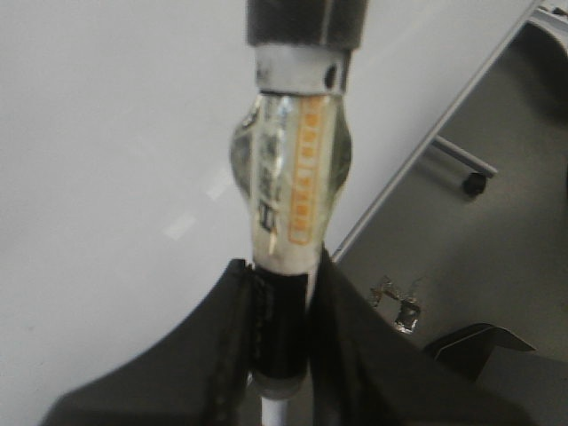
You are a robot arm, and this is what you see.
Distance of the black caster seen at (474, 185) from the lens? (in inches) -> Roughly 50.0 inches from the viewpoint.
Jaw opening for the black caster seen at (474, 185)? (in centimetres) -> I'd estimate 6.9 centimetres.
